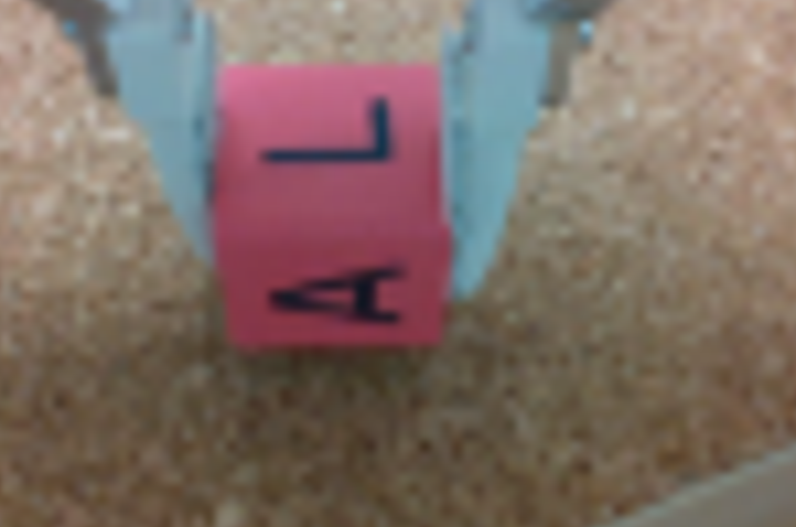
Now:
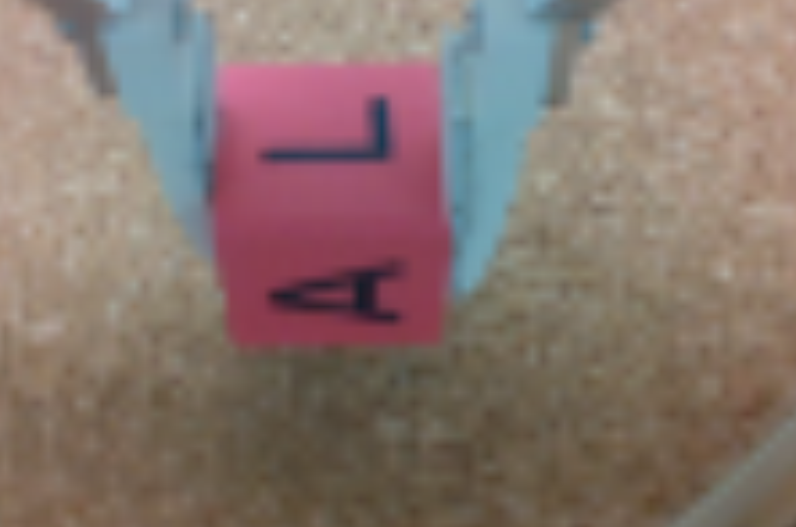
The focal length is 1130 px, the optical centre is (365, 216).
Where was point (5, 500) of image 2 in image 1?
[31, 283]
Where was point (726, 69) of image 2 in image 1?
out of view
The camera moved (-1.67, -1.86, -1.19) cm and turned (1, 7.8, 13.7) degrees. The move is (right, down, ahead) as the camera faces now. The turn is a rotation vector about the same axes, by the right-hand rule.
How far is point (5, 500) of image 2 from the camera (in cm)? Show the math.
Match in image 1: (31, 283)
Lens distortion: small
With the camera's turn undone = (31, 283) rotated by (-1, -7.8, -13.7) degrees = (-114, 407)
Shift in x = -114 - 5 = -119 px
Pixels from centre = -114 - 365 = -479 px
Depth = (focal length * move right - pixels from centre * move ahead) / shift = (1130 * (-1.67) - (-479) * (-1.19)) / (-119) = (-1887.1 - 570.01) / (-119) = -2457.11 / (-119) = 20.6 cm
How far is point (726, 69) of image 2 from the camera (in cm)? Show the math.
Match in image 1: out of view, so can't triangulate
Estimated depth ≈ 26.1 cm
